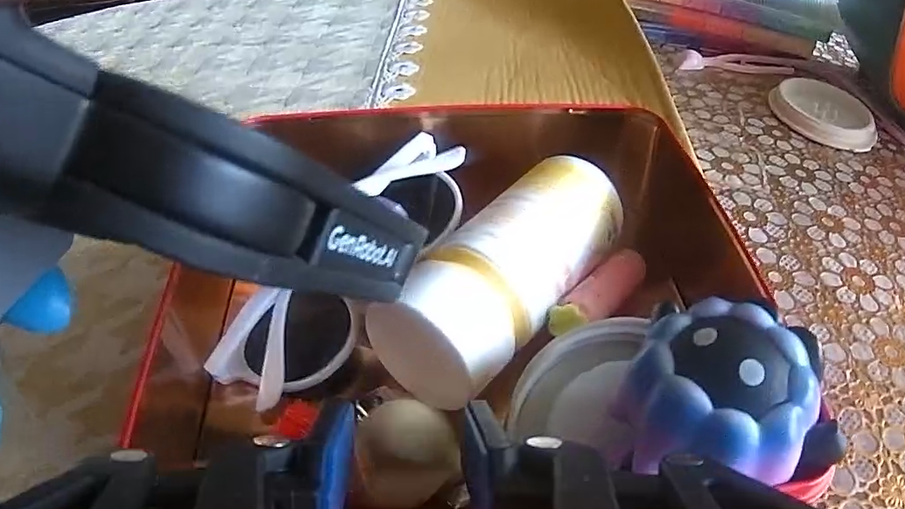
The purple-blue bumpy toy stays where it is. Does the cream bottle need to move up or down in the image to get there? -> down
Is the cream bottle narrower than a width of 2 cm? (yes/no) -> no
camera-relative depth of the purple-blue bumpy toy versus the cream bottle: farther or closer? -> closer
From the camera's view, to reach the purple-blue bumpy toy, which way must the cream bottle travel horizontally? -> right
